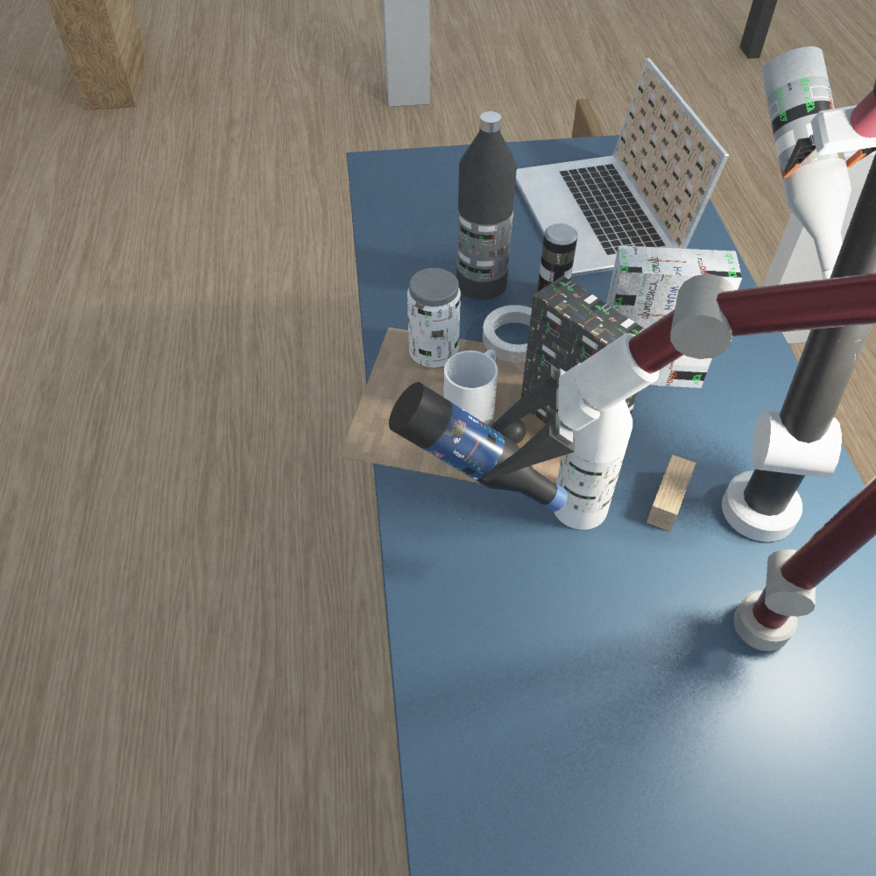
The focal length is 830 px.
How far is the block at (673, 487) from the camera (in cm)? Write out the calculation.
Physical size ~ 10.4 cm
Endpoints: (658, 527), (684, 459)
Apparent size = sqrt((684 - 658)**2 + (527 - 459)**2) = 73 px
Distance from the camera = focal length * physical size / apparent size = 830 * 10.4 / 73 = 118.2 cm
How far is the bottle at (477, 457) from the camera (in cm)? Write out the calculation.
Physical size ~ 5.8 cm
Endpoints: (467, 474), (494, 429)
Apparent size = sqrt((494 - 467)**2 + (474 - 429)**2) = 52 px
Distance from the camera = focal length * physical size / apparent size = 830 * 5.8 / 52 = 92.6 cm
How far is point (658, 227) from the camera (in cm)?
151.9
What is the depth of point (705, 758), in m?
0.934
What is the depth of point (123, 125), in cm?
329.0
